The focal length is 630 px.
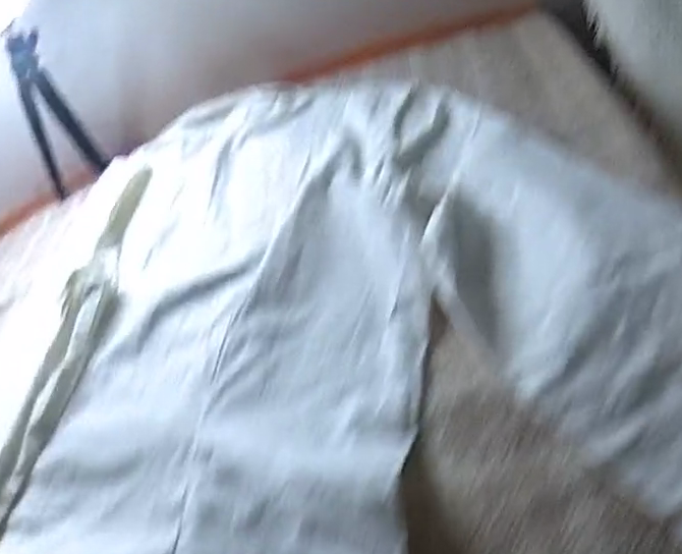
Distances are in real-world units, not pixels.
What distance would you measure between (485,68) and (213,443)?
0.367 m

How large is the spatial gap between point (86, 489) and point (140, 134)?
0.533 m

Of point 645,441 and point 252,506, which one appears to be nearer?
point 645,441

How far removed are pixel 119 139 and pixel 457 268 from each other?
1.896ft

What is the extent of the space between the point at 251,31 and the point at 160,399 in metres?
0.474

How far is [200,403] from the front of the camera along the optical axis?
0.287 m

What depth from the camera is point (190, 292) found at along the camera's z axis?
1.218 feet

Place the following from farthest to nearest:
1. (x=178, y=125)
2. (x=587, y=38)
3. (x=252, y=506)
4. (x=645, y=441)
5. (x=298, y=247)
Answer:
(x=178, y=125) → (x=587, y=38) → (x=298, y=247) → (x=252, y=506) → (x=645, y=441)

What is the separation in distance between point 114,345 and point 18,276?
0.279 metres

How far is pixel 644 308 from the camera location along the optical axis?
21.6 centimetres

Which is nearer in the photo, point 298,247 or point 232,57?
point 298,247

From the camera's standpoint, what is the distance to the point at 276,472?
0.755ft

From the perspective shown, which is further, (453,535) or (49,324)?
(49,324)

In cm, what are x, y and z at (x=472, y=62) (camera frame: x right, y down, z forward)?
(10.3, -18.4, 49.9)

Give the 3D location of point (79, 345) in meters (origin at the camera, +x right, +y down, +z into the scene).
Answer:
(-0.161, 0.035, 0.363)

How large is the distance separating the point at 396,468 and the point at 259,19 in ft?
1.834

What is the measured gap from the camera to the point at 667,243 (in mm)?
231

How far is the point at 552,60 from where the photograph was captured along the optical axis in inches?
17.74

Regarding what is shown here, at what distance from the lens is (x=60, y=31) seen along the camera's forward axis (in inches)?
24.89

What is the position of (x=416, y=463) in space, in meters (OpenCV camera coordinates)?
(0.028, 0.068, 0.222)

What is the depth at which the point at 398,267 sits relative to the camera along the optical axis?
0.300 m

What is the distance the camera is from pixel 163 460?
0.272 m

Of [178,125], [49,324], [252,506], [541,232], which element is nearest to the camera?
[252,506]
